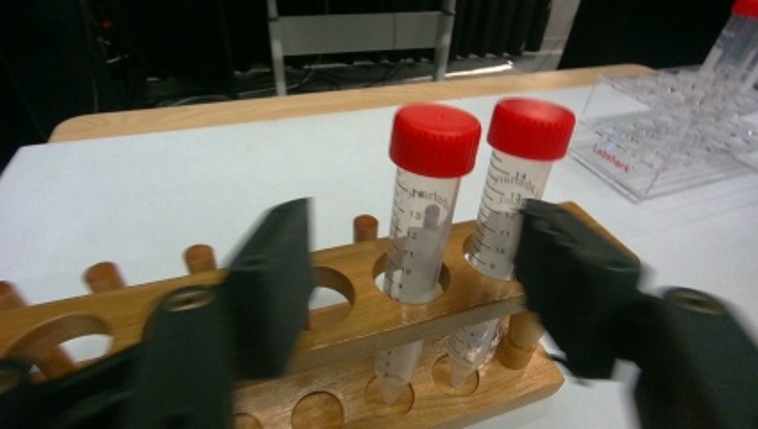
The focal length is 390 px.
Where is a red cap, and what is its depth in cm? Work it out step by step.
Position in the image: (435, 129)
Endpoints: (392, 133), (476, 147)
Apparent size = sqrt((476 - 392)^2 + (147 - 133)^2) = 85 px
True size ≈ 2.0 cm
Distance = focal length * true size / apparent size = 390 * 2.0 / 85 = 9.2 cm
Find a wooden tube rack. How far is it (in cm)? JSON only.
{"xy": [324, 395], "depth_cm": 15.8}
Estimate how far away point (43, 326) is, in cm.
9.6
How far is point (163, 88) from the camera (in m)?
1.83
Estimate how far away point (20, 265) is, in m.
0.22
